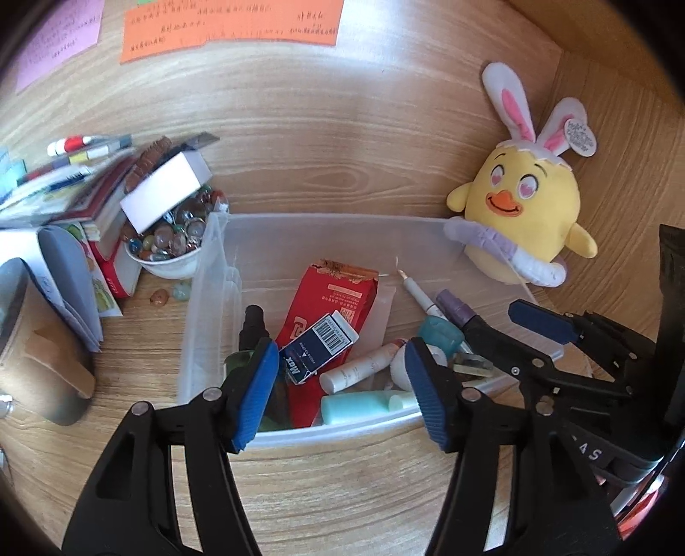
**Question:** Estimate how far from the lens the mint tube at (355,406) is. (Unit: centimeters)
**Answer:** 14.4

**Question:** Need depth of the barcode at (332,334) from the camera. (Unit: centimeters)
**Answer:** 17.4

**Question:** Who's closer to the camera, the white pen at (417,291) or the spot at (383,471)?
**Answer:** spot at (383,471)

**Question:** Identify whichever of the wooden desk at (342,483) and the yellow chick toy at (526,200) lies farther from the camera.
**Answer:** yellow chick toy

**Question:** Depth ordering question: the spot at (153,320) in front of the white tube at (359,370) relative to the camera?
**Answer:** no

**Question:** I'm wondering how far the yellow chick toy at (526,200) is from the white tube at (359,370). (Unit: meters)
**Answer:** 0.240

